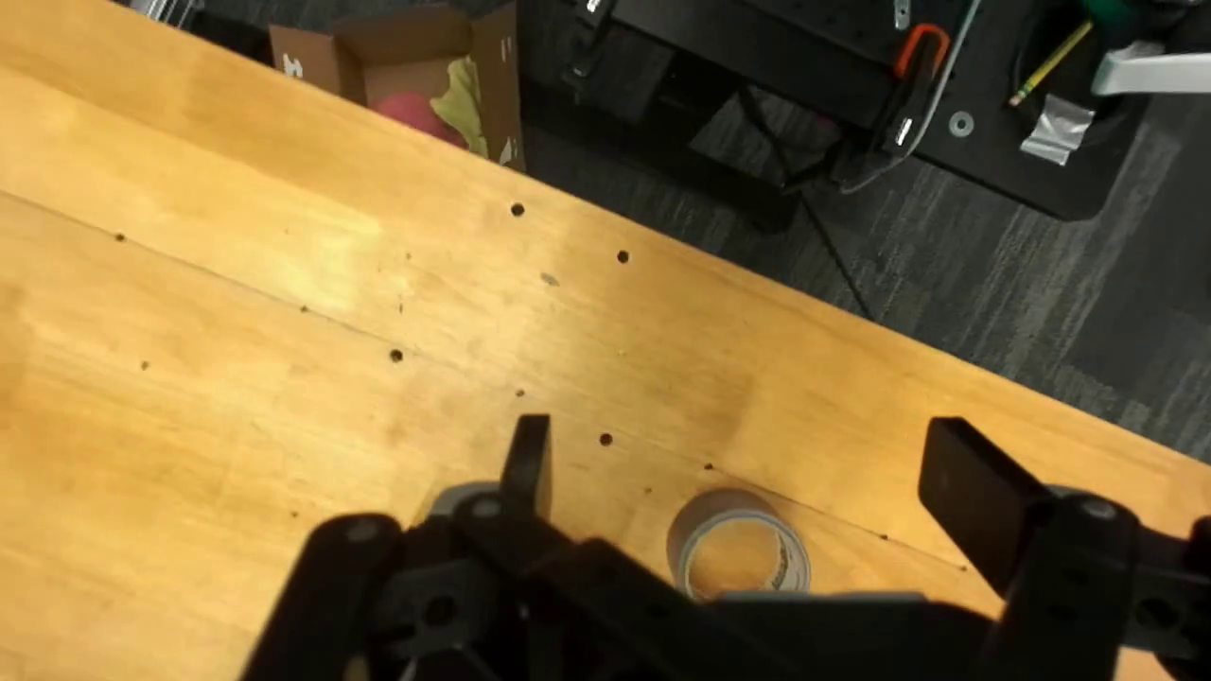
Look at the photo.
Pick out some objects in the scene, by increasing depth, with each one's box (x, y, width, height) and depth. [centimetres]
- roll of tape: [666, 489, 145, 111]; 47.4 cm
- silver tape piece: [1020, 94, 74, 72]; 53.3 cm
- metal washer: [949, 111, 25, 27]; 53.8 cm
- cardboard box: [270, 4, 254, 167]; 130.8 cm
- yellow cloth: [430, 57, 58, 101]; 133.6 cm
- red object: [373, 93, 94, 56]; 134.6 cm

